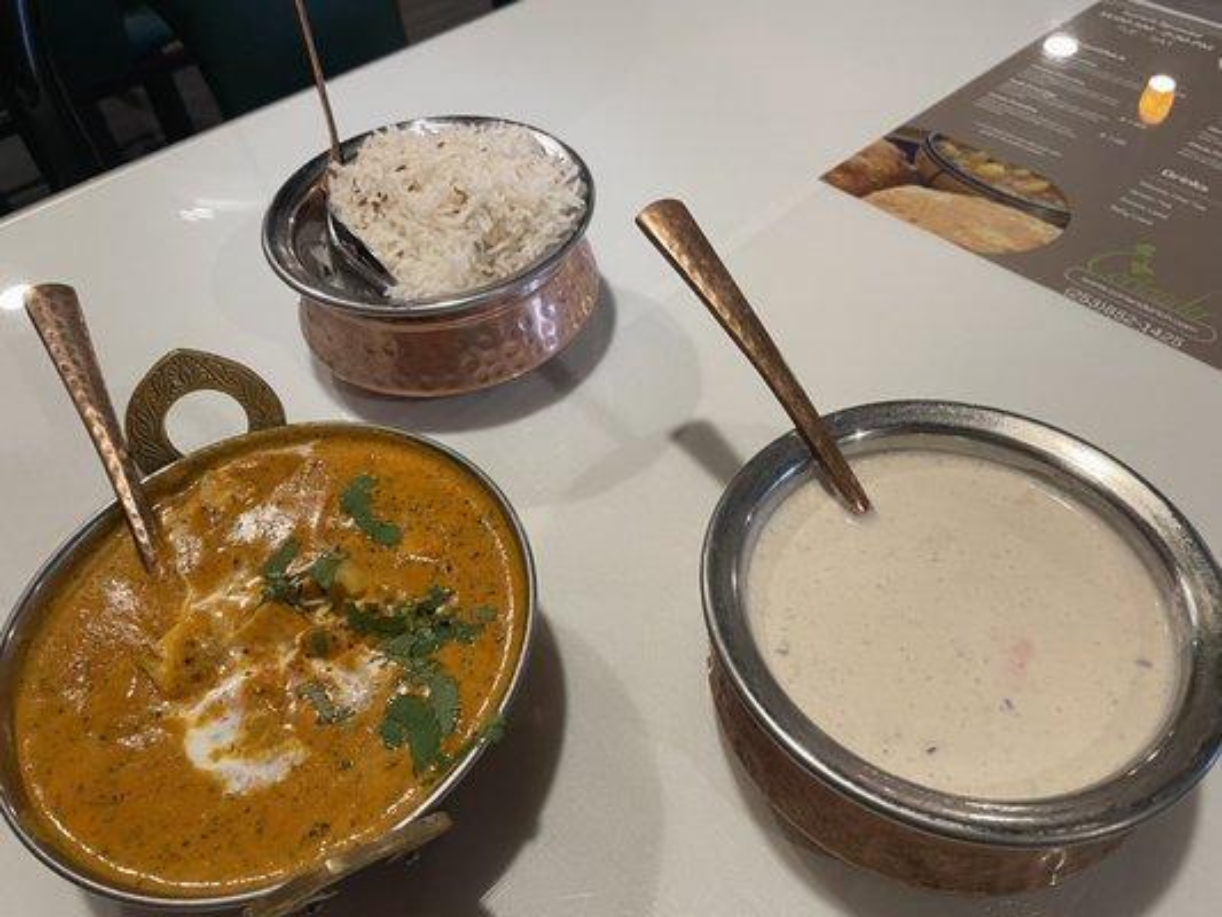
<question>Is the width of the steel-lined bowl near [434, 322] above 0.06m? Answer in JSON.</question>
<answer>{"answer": true}</answer>
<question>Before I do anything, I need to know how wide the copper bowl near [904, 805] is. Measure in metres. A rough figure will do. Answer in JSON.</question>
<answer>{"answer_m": 0.14}</answer>
